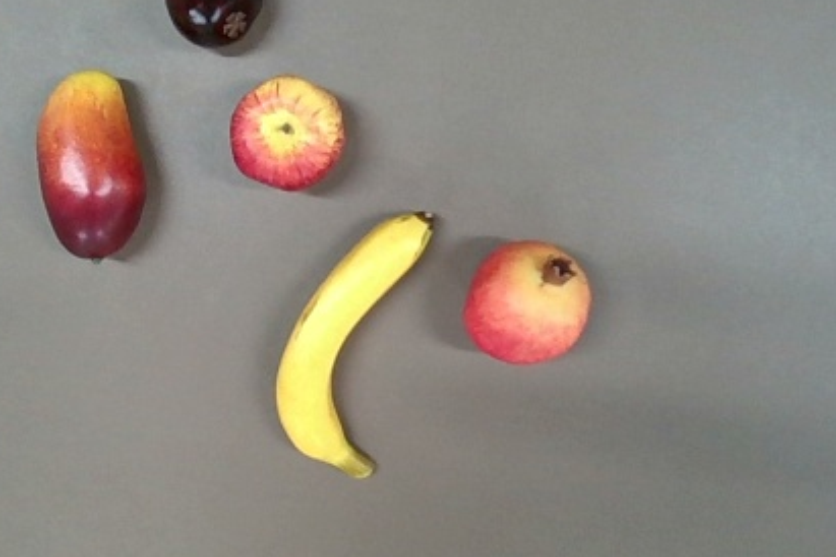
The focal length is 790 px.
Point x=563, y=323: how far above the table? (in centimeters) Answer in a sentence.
Measured up from the table, point x=563, y=323 is at 6.9 cm.
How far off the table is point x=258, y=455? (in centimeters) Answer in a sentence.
Point x=258, y=455 is 0.0 cm above the table.
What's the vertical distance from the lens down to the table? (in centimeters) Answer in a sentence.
The camera is 54.4 cm above the table.
